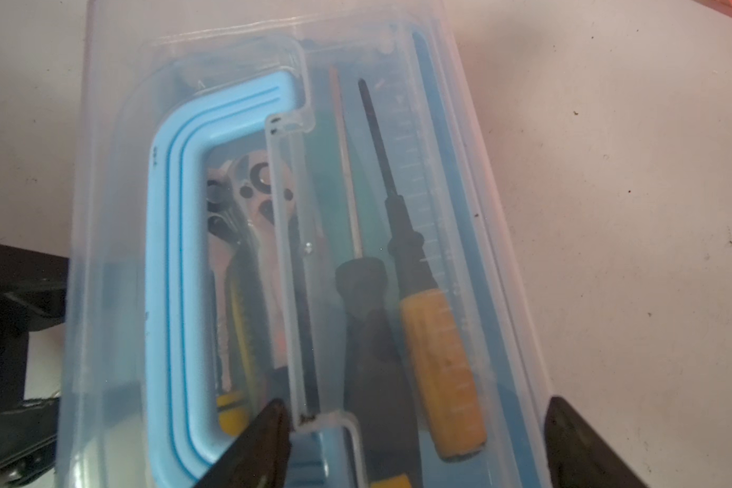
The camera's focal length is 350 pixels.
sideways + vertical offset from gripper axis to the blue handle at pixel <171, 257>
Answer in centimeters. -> 7.5 centimeters left; 2.5 centimeters up
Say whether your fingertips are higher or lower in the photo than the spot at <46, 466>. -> higher
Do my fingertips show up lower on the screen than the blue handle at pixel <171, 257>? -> yes
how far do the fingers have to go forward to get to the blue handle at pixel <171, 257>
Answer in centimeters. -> 3.5 centimeters
